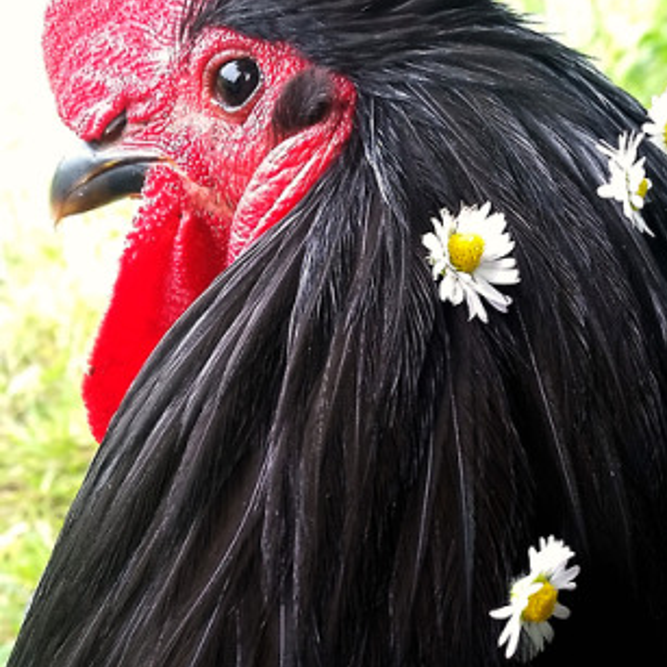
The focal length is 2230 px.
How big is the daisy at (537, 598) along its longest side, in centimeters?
2.4 centimetres

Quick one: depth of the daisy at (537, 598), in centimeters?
42.6 centimetres

